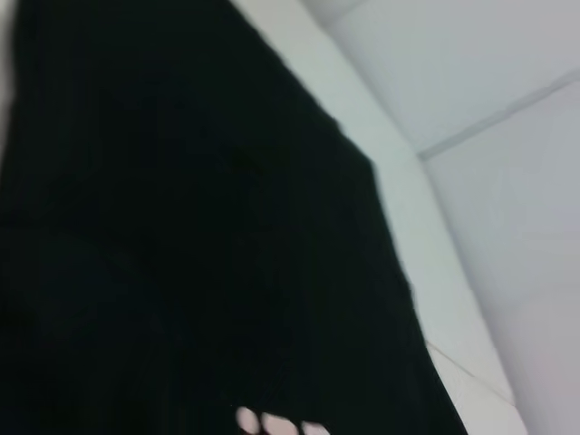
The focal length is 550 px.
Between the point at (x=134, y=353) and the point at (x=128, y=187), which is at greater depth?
The point at (x=128, y=187)
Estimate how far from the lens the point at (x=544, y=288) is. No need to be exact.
929 millimeters
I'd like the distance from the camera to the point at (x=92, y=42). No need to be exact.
338 millimeters
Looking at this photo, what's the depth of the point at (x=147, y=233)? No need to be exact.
290 millimeters
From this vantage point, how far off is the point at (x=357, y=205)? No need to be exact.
648 millimeters
